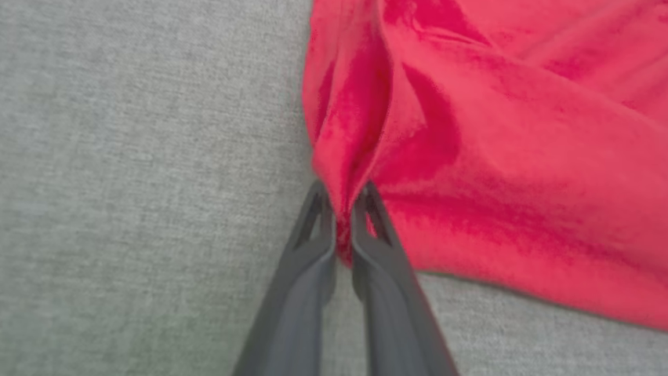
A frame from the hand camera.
Prompt: Say the depth of the surface at 408,155.
Response: That's 11.9 cm.

Prompt: Estimate depth: the surface at 154,352.
Response: Around 10.0 cm.

Prompt: Of the two, the surface at 156,56 and the surface at 38,198, which is closest to the camera?
Response: I'd say the surface at 38,198.

